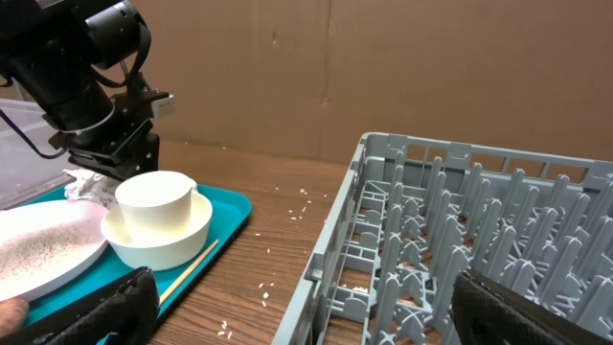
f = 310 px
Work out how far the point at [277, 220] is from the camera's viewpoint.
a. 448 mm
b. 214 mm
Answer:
a
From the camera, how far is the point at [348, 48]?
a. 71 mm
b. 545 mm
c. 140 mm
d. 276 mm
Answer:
b
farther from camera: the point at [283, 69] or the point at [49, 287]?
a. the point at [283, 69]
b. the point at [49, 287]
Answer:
a
